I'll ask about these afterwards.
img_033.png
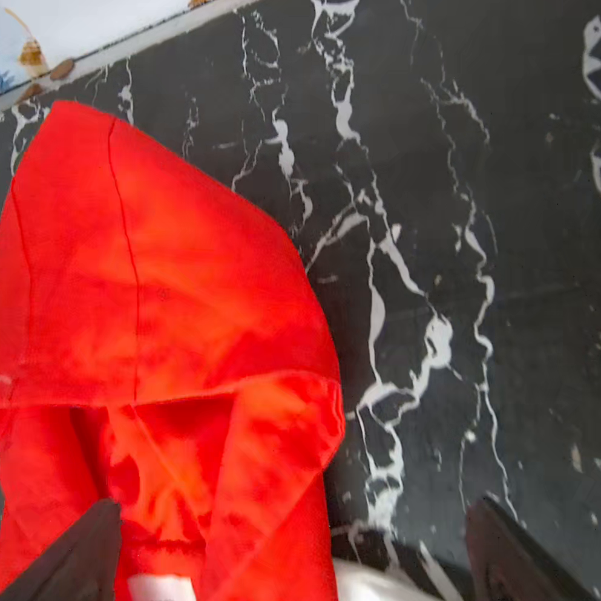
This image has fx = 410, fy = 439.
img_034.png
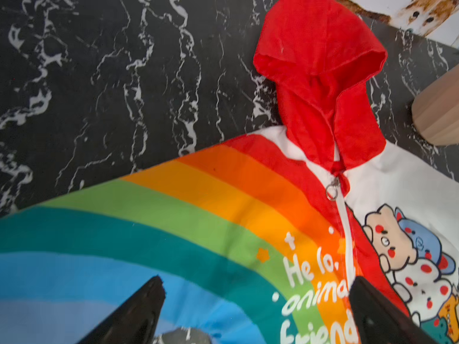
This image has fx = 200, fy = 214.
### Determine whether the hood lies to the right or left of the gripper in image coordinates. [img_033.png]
left

